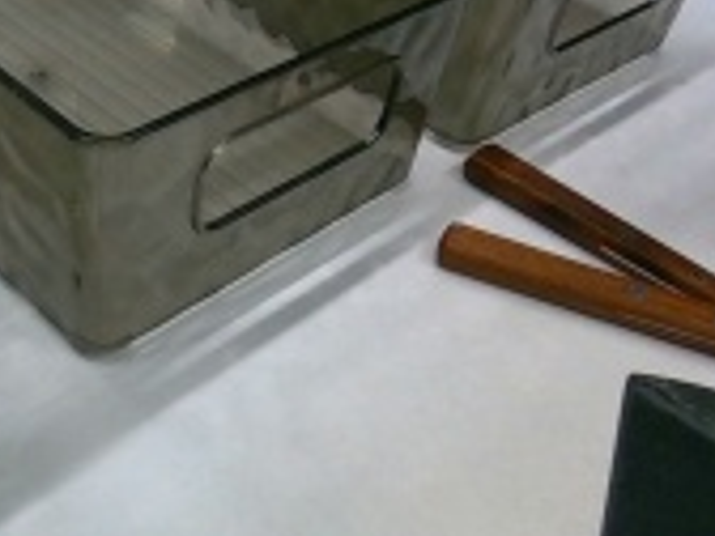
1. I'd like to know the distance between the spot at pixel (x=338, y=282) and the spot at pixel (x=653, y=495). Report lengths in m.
0.213
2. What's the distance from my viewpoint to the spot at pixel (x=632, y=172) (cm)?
38.4
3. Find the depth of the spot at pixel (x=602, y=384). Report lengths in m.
0.294
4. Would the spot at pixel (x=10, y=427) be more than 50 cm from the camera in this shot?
No
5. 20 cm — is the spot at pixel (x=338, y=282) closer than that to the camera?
No
